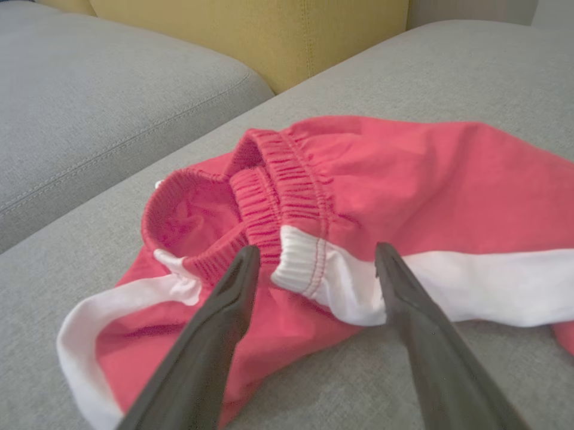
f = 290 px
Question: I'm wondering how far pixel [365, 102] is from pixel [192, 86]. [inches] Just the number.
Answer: 11.9

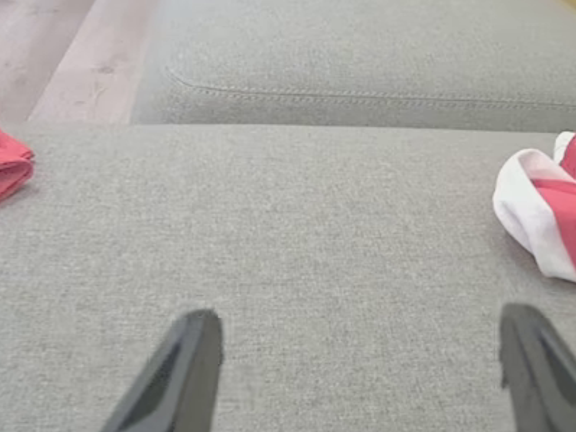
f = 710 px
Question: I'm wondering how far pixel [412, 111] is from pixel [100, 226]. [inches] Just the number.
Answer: 14.9

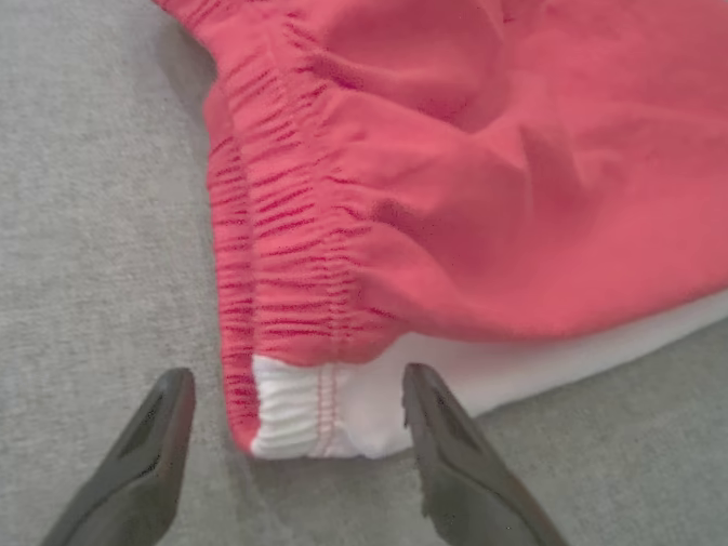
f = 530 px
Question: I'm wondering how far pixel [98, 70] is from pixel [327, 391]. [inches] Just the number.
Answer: 5.3

